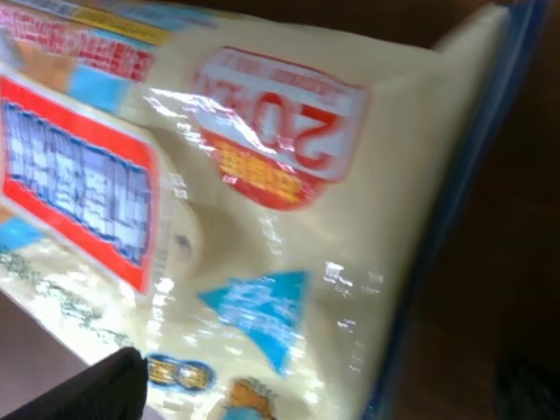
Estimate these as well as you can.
The estimated depth of the surface at [111, 132] from the camera is 11 centimetres.
The surface at [259, 287] lies at a distance from the surface at [178, 104] of about 5 centimetres.
The surface at [126, 157] has a depth from the camera of 11 centimetres.
The z-distance from the camera to the surface at [259, 287] is 10 centimetres.
The distance from the camera to the surface at [266, 43] is 9 centimetres.
